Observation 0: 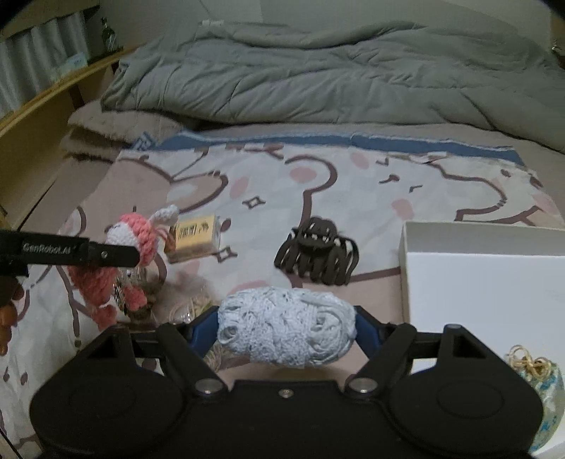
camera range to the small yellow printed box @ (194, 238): 327 millimeters
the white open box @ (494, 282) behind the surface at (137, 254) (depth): 66 millimeters
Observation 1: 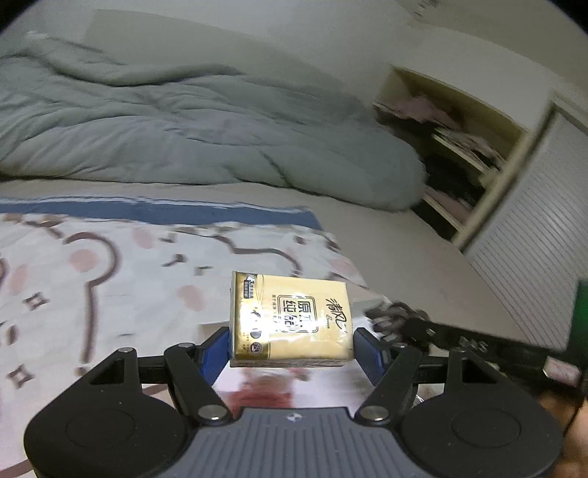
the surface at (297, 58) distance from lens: 937 millimeters
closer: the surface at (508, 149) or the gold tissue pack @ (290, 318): The gold tissue pack @ (290, 318)
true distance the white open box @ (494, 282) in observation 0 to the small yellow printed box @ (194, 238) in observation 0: 384 millimeters
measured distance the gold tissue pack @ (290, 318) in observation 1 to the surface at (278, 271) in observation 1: 322 millimeters
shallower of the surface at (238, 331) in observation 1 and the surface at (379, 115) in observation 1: The surface at (238, 331) in observation 1
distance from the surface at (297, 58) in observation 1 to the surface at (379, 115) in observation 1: 578 millimeters
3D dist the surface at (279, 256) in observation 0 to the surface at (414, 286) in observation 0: 158 millimeters
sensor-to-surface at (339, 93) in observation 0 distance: 557 millimeters
